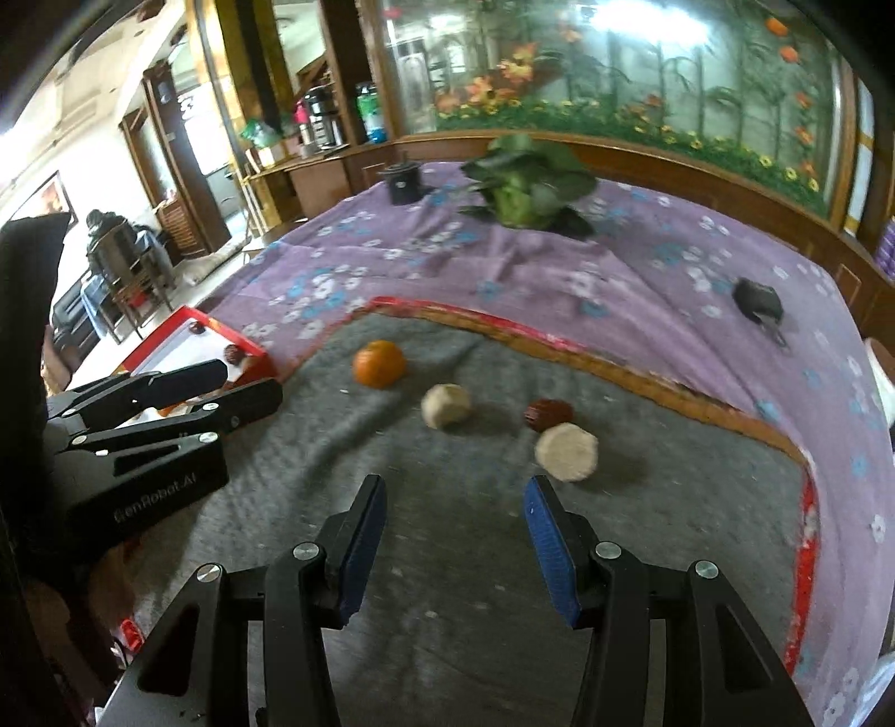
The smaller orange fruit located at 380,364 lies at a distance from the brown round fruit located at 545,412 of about 10.6 cm.
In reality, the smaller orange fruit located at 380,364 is 3.5 cm wide.
